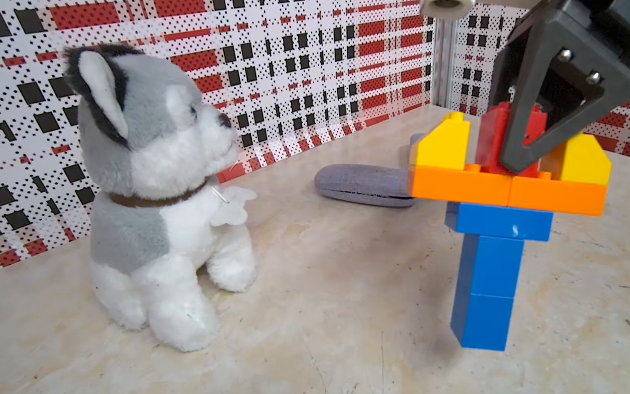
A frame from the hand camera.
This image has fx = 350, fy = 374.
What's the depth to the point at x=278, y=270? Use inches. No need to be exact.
16 inches
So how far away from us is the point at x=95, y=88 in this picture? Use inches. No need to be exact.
10 inches
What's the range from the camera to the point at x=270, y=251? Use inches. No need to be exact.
17 inches
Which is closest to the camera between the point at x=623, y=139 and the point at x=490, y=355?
the point at x=490, y=355
